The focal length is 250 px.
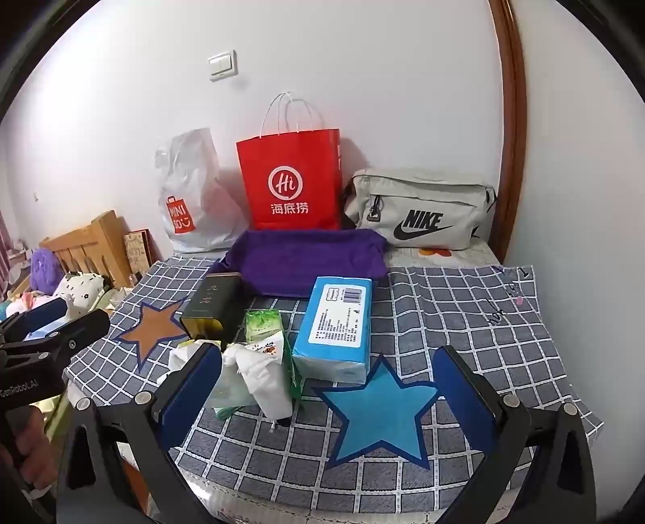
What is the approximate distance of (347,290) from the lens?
37.0 cm

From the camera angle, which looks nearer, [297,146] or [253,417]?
[253,417]

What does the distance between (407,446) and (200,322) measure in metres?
0.330

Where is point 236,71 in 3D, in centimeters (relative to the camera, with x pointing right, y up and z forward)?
(-25.4, 56.3, 48.4)

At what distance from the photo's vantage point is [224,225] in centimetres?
59.2

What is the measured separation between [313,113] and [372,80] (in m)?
0.180

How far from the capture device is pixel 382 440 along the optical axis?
0.229 metres

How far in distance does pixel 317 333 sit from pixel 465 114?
26.05 inches

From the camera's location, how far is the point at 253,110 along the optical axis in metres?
0.555

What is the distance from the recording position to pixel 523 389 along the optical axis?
24.0cm

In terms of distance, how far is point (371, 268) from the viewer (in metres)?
0.472

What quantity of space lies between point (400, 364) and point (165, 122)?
36.42 inches

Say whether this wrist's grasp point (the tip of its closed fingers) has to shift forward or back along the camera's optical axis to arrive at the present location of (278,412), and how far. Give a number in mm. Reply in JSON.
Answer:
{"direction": "forward", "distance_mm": 109}

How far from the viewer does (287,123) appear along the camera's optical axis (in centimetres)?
57.4

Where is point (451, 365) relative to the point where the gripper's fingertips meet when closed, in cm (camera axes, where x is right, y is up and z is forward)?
(4.7, 0.1, -4.5)

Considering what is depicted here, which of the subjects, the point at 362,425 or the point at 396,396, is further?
the point at 396,396

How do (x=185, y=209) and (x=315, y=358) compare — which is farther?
(x=185, y=209)

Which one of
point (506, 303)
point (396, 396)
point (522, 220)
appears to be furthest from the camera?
point (522, 220)

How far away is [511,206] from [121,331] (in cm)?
103.8

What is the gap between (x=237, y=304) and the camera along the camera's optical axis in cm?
39.7

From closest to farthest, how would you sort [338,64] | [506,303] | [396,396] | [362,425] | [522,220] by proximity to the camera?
[362,425], [396,396], [506,303], [338,64], [522,220]

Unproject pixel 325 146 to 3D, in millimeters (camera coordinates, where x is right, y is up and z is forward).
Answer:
(-4, 279, 494)

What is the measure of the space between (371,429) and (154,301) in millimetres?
510

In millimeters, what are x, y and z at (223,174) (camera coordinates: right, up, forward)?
(-319, 306, 669)

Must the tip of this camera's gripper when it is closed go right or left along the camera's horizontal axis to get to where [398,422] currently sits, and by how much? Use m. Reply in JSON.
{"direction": "right", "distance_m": 0.081}

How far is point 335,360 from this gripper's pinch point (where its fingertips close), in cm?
16.1

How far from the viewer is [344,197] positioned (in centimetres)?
63.1
